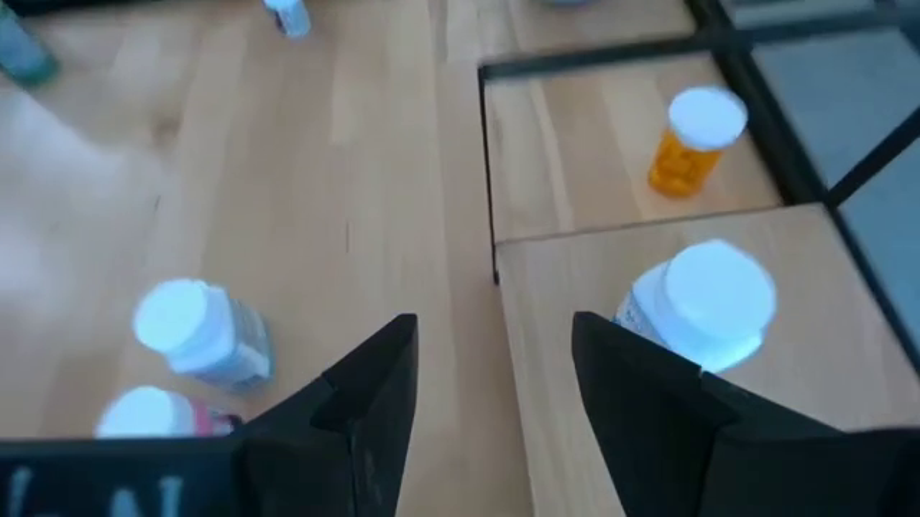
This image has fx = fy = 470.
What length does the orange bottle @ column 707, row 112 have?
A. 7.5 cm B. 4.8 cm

A

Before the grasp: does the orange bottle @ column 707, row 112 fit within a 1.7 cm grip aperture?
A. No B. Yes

A

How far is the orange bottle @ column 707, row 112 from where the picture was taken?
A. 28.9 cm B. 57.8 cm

A

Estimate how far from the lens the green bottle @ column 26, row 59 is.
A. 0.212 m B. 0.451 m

B

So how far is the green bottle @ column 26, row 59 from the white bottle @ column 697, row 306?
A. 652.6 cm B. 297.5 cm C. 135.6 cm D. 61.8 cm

D

